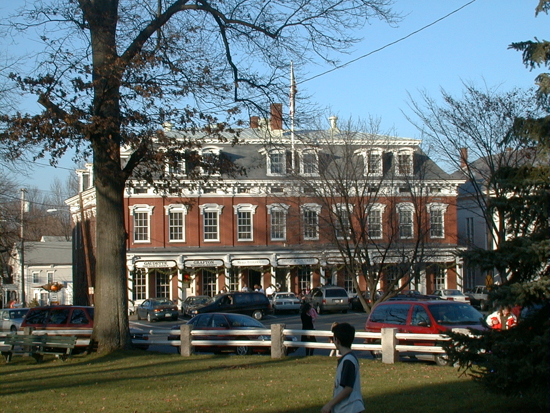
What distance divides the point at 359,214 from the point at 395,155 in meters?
4.65

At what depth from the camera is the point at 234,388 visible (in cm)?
1195

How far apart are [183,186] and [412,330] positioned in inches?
314

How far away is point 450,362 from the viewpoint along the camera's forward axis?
8.52 meters

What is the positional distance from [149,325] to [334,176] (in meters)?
15.7

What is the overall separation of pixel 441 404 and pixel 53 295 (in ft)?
210

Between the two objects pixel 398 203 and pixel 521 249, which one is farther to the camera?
pixel 398 203

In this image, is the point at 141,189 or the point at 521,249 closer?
the point at 521,249

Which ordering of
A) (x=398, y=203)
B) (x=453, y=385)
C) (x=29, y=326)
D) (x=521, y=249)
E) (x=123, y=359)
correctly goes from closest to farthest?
1. (x=521, y=249)
2. (x=453, y=385)
3. (x=123, y=359)
4. (x=29, y=326)
5. (x=398, y=203)

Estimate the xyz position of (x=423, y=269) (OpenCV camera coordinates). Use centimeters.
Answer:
(858, 365, 3691)

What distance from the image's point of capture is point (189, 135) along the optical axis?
2089 centimetres

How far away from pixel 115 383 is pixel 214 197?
36.3 metres

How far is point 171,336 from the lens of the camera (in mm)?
21547

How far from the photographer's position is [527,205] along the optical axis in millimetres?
8156

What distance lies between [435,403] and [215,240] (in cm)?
4044

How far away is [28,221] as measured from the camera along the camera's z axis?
1393 inches

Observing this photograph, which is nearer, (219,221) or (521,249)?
(521,249)

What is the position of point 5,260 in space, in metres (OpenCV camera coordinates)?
(-25.62, 5.09, 60.97)

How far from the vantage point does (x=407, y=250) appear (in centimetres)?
3372

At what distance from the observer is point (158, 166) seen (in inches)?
754

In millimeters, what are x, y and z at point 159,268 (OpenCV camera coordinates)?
(-8660, 4611, 47906)

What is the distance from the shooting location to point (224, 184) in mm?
20109

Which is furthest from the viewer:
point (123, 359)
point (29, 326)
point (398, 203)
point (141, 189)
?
point (141, 189)
